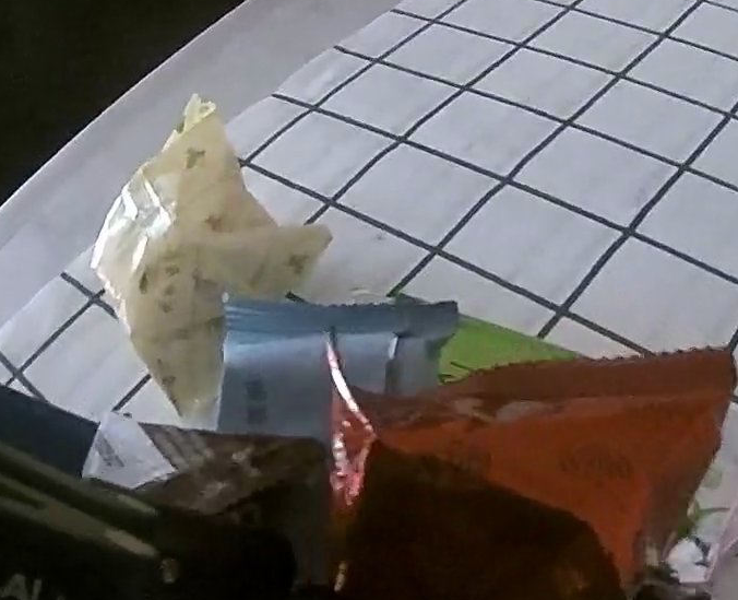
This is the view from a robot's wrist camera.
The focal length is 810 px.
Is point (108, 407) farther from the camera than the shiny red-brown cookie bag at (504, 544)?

Yes.

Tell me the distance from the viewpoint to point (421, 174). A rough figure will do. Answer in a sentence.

From where the picture was taken, point (421, 174) is about 0.28 m away.

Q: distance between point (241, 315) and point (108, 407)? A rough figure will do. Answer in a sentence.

Measured in 3D, the distance from point (241, 315) to point (108, 407) is 0.08 m.

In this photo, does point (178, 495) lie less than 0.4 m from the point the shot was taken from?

Yes.

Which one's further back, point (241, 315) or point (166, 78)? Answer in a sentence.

Of point (241, 315) and point (166, 78), the one with the larger depth is point (166, 78).

